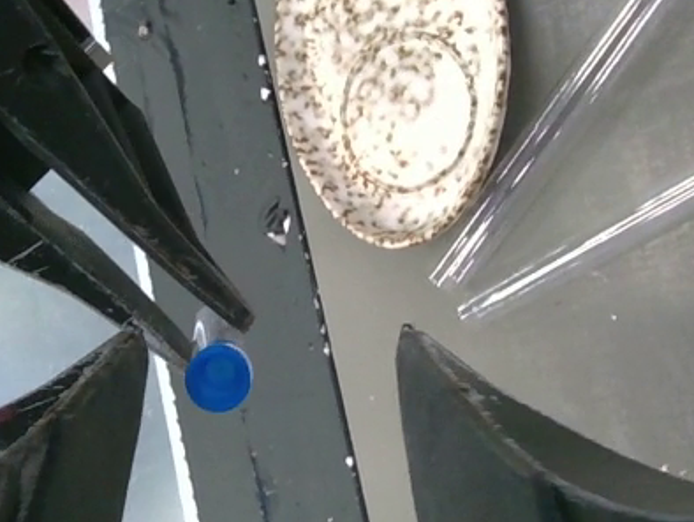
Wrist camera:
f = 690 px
Need to know if the cap at (219,378) is further from the camera than the speckled disc at (395,52).
No
which one is more distant the spot at pixel (180,129) or the spot at pixel (490,29)
Tell me briefly.
The spot at pixel (180,129) is deeper.
Which has the larger depth value, the spot at pixel (111,34) or the spot at pixel (305,103)? Tell me briefly.
The spot at pixel (111,34) lies farther out.
Camera distance of the spot at pixel (339,149)? Tell me briefly.
The camera is 318 millimetres from the spot at pixel (339,149).
Please give distance of the cap at (219,378) from the speckled disc at (395,52). Tell me briefly.
Somewhere around 204 millimetres.
In terms of distance from the camera, does the spot at pixel (85,11) exceed the spot at pixel (383,67)?
Yes
how far away is the spot at pixel (490,29) from the spot at pixel (305,103)
Tell me briefly.
I'd say 94 millimetres.
